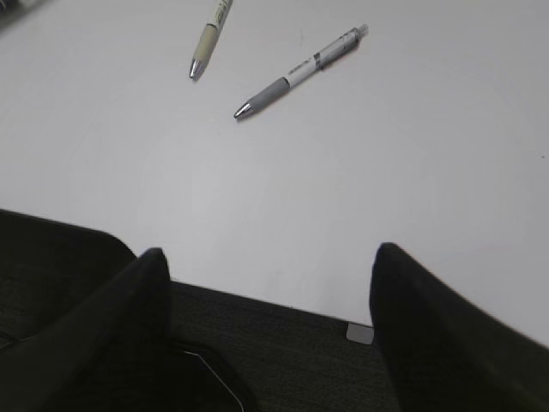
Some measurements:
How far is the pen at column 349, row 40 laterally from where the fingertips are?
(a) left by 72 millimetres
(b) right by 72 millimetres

b

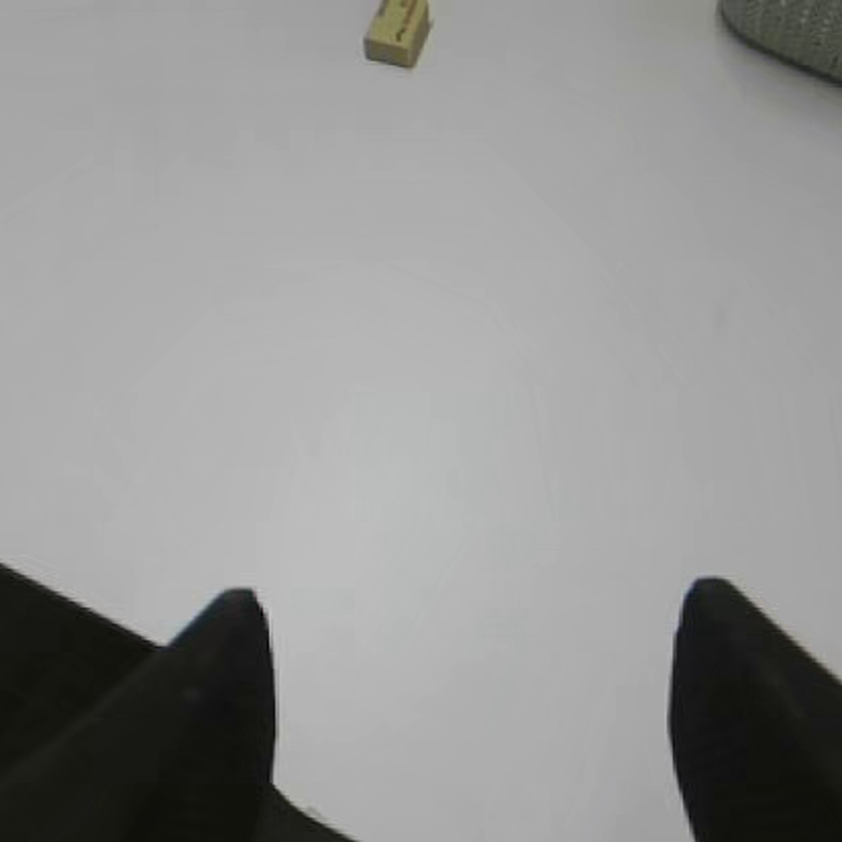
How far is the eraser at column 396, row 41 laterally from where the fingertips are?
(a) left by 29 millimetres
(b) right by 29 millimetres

a

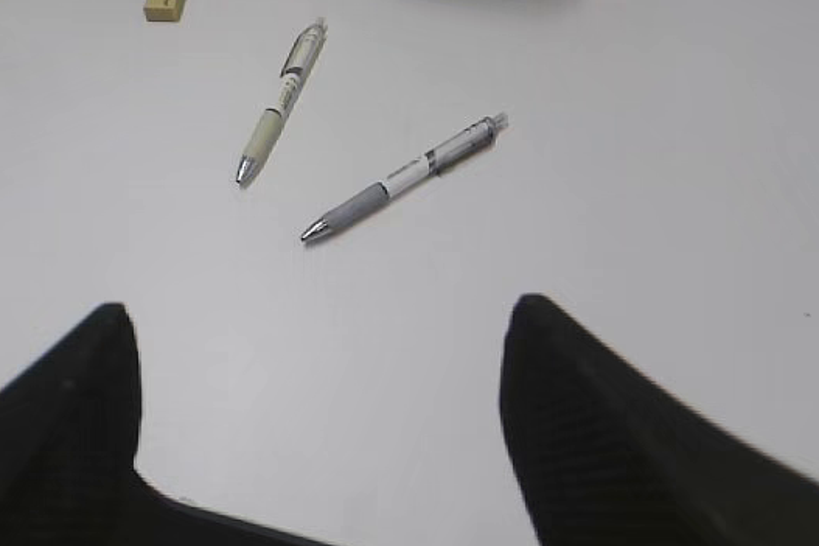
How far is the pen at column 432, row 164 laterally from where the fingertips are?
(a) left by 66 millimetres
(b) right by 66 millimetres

b

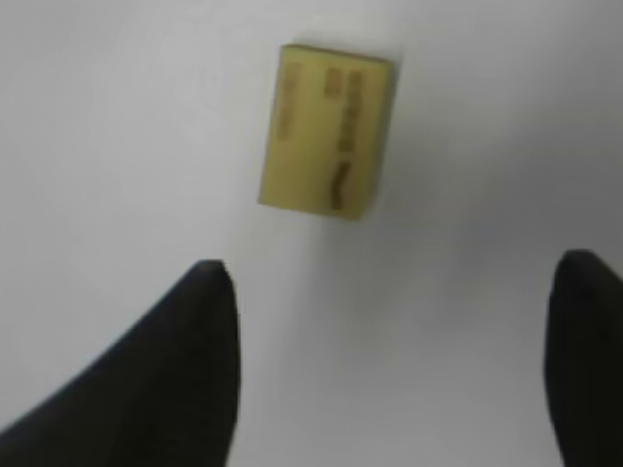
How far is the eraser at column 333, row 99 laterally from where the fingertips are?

Left by 10 millimetres.

